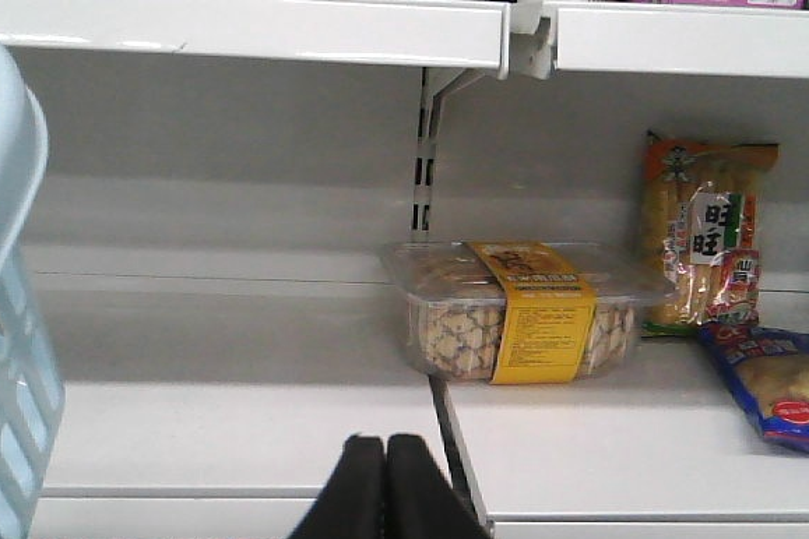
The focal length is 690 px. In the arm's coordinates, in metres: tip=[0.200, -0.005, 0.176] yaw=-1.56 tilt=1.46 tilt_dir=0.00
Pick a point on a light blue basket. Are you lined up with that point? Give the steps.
Light blue basket: pixel (0, 394)
Going straight down, the gripper lands: below the picture
Offset right in the picture ≈ -0.111 m
Offset up in the picture ≈ 0.079 m
Picture right, in the arm's axes = (cos(yaw), sin(yaw)) = (cos(-1.56), sin(-1.56)) = (0.011, -1.000)
Picture up, in the arm's axes = (-sin(yaw), cos(yaw)) = (1.000, 0.011)
Move = offset right · picture right + offset up · picture up = -0.111 · (0.011, -1.000) + 0.079 · (1.000, 0.011) = (0.078, 0.112) m
Goal = tip + move = (0.200, -0.005) + (0.078, 0.112) = (0.278, 0.107) m
Distance to move = √(0.078² + 0.112²) = 0.136 m
Lined up (within 0.02 m)? 0.136 ≥ 0.02, so no
